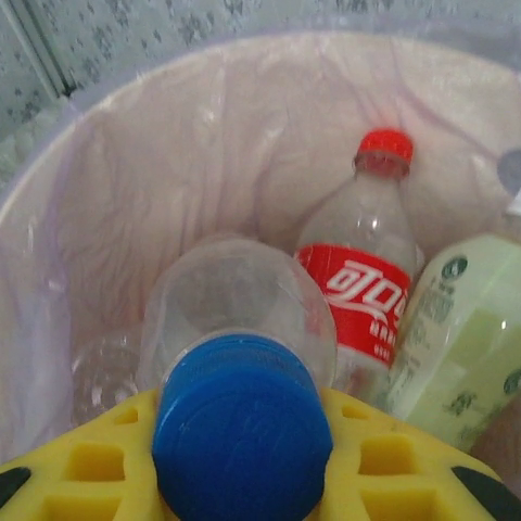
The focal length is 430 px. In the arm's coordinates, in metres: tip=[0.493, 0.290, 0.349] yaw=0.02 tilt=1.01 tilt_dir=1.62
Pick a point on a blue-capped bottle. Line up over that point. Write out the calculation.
Blue-capped bottle: pixel (239, 358)
Spot straight below the gripper: (240, 421)
Gap right in the image ≈ 0.002 m
Gap up in the image ≈ 0.004 m
Image right, in the arm's axes = (cos(yaw), sin(yaw)) = (cos(0.02), sin(0.02)) = (1.000, 0.020)
Image up, in the arm's axes = (-sin(yaw), cos(yaw)) = (-0.020, 1.000)
Move = gap right × image right + gap up × image up = 0.002 × (1.000, 0.020) + 0.004 × (-0.020, 1.000) = (0.002, 0.004) m
Target = tip + move = (0.493, 0.290) + (0.002, 0.004) = (0.495, 0.294) m
Length of the move = √(0.002² + 0.004²) = 0.004 m
Lined up to begin with (within 0.02 m)? 0.004 < 0.02, so yes
